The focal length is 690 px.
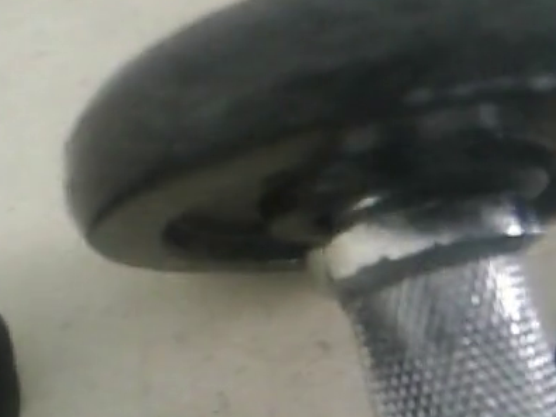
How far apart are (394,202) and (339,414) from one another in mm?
59

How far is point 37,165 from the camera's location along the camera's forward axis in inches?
4.95

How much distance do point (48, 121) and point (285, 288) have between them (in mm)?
53

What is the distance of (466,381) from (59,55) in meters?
0.097

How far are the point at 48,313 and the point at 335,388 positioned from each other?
5.1cm

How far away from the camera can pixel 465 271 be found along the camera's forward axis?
0.074m

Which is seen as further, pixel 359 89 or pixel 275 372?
pixel 275 372

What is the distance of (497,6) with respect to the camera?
2.19 inches

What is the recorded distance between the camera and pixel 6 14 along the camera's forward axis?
132 millimetres

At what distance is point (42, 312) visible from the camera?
11.9 centimetres

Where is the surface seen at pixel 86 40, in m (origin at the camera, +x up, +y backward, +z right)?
(0.032, -0.133, -0.036)

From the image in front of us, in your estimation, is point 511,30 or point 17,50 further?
point 17,50

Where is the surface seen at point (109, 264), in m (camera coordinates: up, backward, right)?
(-0.010, -0.122, -0.030)

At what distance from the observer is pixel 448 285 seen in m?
0.074

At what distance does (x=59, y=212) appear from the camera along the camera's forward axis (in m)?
0.124

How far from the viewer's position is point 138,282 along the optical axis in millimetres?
123

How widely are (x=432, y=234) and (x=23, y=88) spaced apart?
8.7 centimetres

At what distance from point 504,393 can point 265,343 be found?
0.058m

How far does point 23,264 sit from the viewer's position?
12.1cm

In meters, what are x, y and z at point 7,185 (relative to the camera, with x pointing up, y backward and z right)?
(0.004, -0.124, -0.047)

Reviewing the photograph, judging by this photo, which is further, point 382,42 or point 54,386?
point 54,386
